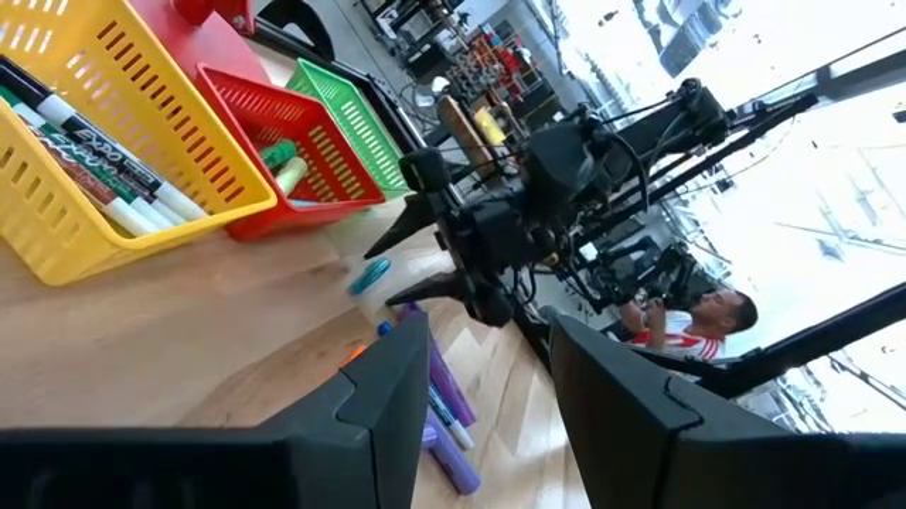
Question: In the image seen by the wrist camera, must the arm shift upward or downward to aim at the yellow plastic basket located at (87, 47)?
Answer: Up.

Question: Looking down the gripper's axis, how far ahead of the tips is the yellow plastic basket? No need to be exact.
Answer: Roughly 0.19 m.

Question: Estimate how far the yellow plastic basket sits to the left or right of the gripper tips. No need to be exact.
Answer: Left: 0.22 m.

